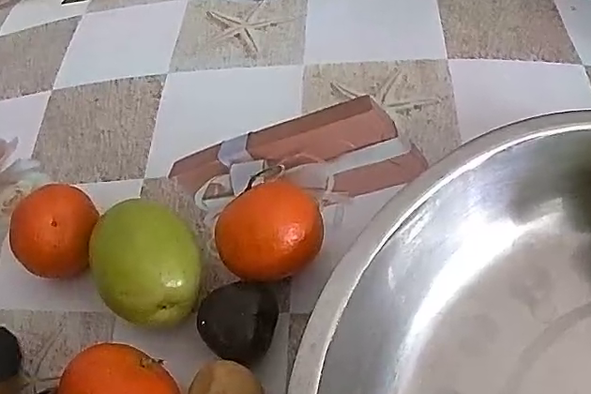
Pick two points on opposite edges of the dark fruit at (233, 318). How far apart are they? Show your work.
Actual size ≈ 2.6 cm
Edge pixels: (198, 310), (274, 329)
Size in the image = √((274 − 198)² + (329 − 310)²) = 78 px
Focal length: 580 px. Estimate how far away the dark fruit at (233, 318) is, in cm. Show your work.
Distance = focal length × actual size ÷ size in the image = 580 × 2.6 ÷ 78 = 19.3 cm
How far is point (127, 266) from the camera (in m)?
0.179
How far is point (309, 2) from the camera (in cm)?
27.5
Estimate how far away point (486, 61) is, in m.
0.242
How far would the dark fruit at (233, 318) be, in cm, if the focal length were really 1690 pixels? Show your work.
Distance = focal length × actual size ÷ size in the image = 1690 × 2.6 ÷ 78 = 56.3 cm
